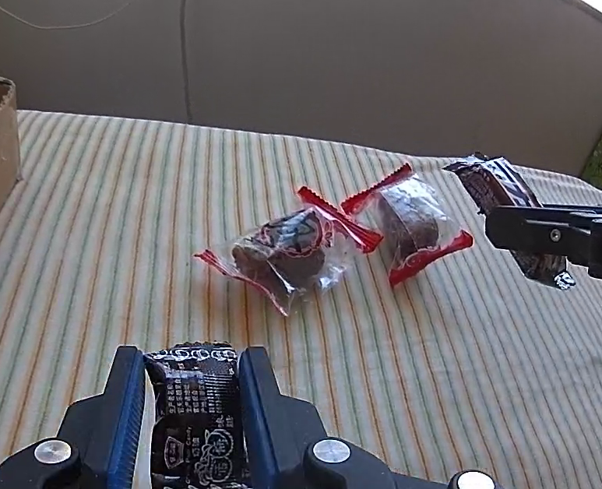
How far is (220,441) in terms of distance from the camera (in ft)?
0.352

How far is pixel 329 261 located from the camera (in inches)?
9.93

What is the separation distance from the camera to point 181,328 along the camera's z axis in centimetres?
21.1

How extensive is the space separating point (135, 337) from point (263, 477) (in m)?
0.141

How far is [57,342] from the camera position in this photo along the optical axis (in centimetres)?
18.5

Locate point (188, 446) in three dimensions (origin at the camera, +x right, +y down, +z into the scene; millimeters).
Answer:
(-25, 49, 106)

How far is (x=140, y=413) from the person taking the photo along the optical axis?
0.098 meters

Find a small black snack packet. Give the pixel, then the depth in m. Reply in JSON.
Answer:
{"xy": [196, 434], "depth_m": 0.106}

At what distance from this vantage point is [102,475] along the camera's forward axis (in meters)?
0.067

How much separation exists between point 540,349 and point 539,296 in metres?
0.049

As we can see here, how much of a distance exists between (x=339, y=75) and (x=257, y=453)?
2.228 ft

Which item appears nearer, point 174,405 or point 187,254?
point 174,405

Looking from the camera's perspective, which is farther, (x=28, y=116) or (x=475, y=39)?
(x=475, y=39)

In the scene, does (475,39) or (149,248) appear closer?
(149,248)

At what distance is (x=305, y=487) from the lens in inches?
2.98

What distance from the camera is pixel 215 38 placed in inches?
24.30

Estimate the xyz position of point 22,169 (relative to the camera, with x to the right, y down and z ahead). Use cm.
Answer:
(-17.3, -4.8, 26.2)

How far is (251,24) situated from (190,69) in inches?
4.31
